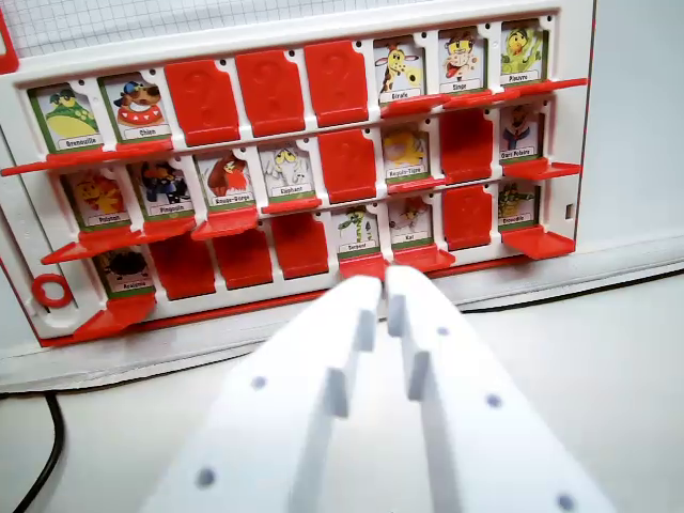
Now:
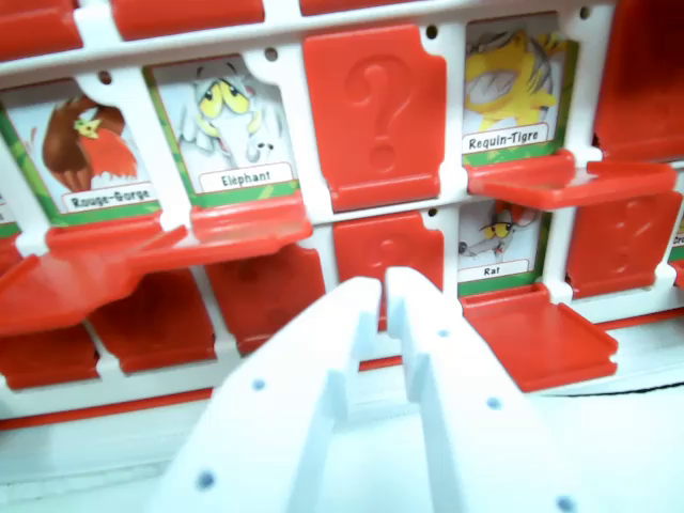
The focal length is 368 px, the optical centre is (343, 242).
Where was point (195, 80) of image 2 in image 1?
[274, 149]
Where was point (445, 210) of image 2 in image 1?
[380, 203]
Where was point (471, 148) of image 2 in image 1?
[391, 175]
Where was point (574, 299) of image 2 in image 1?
[450, 249]
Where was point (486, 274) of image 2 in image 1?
[407, 239]
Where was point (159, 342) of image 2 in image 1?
[247, 270]
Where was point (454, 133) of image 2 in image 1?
[380, 169]
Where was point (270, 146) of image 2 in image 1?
[303, 176]
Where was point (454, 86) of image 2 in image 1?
[378, 150]
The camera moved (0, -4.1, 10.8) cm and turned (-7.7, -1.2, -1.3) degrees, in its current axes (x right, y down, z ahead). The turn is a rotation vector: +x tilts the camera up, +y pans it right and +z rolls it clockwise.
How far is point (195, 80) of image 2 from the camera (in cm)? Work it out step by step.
In image 1: (274, 149)
Lens distortion: small
Corrected for the turn = (274, 149) rotated by (7.7, 1.2, 1.3) degrees = (282, 93)
Disparity in x = 282 - 195 = 87 px
Pixels from centre = 282 - 343 = -61 px
Depth = (focal length × move right - pixels from centre × move ahead) / disparity = (368 × 0 - (-61) × 10.8) / 87 = (0 - (-658.8)) / 87 = 658.8 / 87 = 7.6 cm
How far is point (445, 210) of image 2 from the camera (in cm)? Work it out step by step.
In image 1: (380, 203)
Lens distortion: small
Corrected for the turn = (380, 203) rotated by (7.7, 1.2, 1.3) degrees = (390, 153)
Disparity in y = 153 - 210 = -57 px
Pixels from centre = 153 - 242 = -89 px
Depth = (focal length × move down - pixels from centre × move ahead) / disparity = (368 × (-4.1) - (-89) × 10.8) / (-57) = (-1508.8 - (-961.2)) / (-57) = -547.6 / (-57) = 9.6 cm
